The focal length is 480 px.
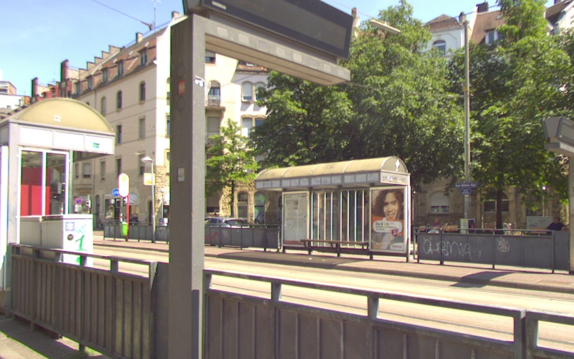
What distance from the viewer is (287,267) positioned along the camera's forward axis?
13408 millimetres

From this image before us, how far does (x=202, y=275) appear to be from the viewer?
39.4 ft

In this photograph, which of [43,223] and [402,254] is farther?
[402,254]

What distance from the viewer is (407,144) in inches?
963

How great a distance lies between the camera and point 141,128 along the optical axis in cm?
4792

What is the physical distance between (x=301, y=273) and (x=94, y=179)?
158 feet

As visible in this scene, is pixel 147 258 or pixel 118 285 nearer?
pixel 118 285

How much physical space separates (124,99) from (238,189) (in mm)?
15347

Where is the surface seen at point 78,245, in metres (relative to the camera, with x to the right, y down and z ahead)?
(-2.28, 0.72, 5.42)

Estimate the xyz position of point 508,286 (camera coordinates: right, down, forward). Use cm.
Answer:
(444, 207, 913)

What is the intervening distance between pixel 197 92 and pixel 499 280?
820cm

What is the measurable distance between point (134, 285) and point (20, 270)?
440 centimetres

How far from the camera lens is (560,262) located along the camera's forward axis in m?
10.2

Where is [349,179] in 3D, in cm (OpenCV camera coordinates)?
(174, 2, 1311)

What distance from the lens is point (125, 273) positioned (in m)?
12.5

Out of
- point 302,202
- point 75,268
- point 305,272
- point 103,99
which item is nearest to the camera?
point 75,268

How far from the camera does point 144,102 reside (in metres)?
47.2

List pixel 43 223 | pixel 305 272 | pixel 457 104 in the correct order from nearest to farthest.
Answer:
pixel 43 223 < pixel 305 272 < pixel 457 104

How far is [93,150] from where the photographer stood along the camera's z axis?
289 inches

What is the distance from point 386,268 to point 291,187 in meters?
4.42

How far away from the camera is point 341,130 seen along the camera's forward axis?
2636cm

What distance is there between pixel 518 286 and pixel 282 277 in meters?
5.27

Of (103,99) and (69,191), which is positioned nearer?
(69,191)
